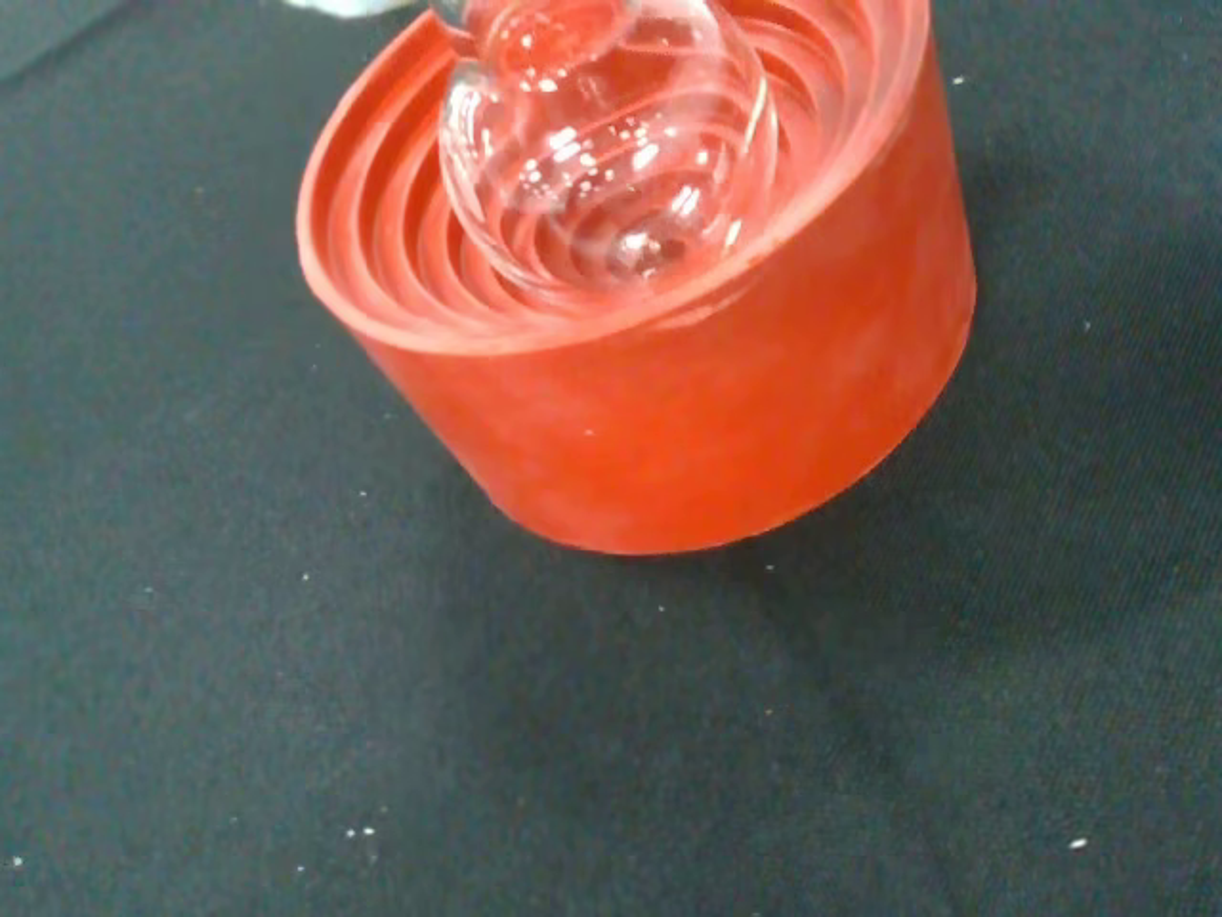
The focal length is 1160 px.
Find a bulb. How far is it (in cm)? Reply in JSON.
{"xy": [606, 144], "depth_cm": 16.0}
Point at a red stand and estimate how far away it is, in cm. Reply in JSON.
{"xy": [726, 413], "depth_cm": 15.2}
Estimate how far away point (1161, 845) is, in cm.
13.1
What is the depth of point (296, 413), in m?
0.227
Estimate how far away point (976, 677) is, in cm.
14.9
